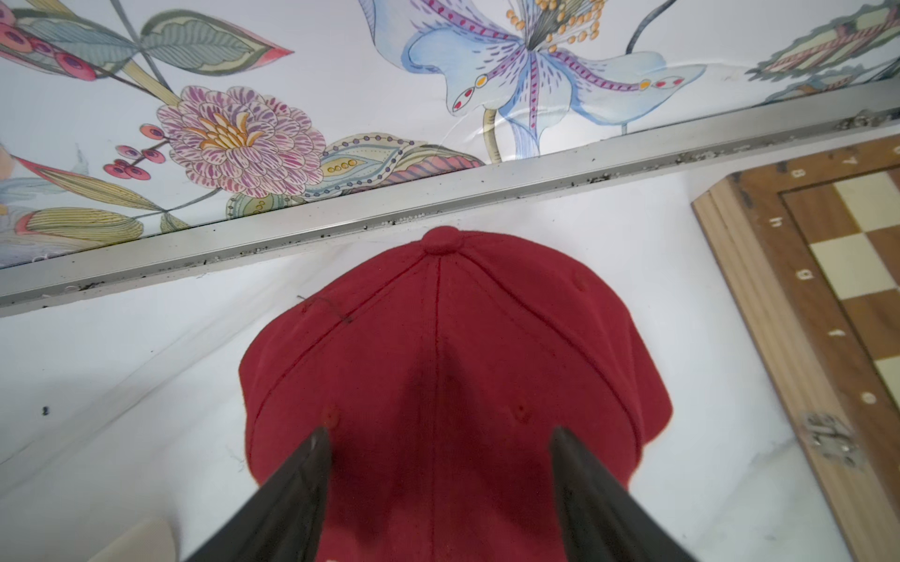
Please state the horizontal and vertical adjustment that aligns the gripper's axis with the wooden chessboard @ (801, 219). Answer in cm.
17.5 cm to the right; 4.0 cm up.
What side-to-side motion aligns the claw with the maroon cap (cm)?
0.9 cm to the right.
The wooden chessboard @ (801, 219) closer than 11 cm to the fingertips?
Nope.
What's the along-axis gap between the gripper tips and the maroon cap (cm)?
2.0 cm.
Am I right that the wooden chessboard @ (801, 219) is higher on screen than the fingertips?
Yep.
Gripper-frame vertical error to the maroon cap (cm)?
2.1 cm up.
